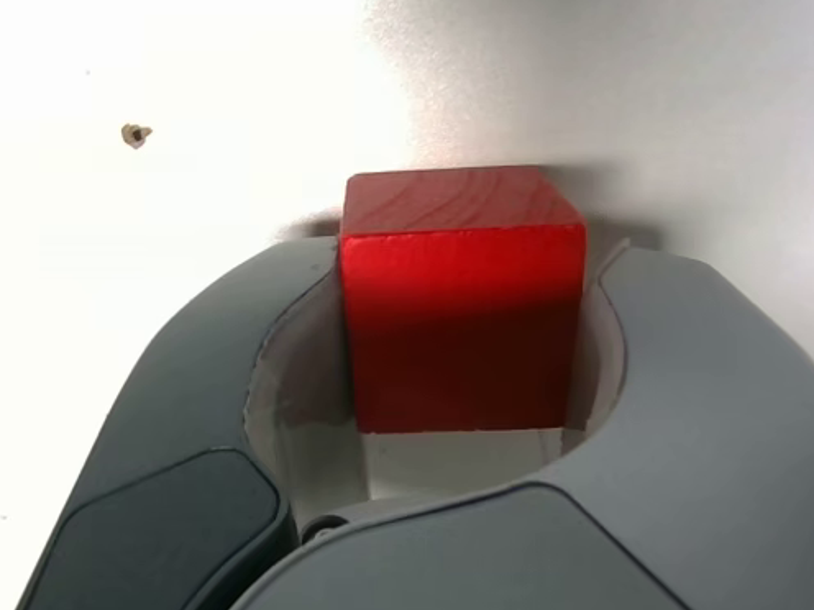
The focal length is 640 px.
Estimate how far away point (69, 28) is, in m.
0.132
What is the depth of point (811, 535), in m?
0.056
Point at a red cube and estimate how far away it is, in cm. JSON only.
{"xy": [461, 261], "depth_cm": 10.2}
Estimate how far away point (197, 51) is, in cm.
13.1
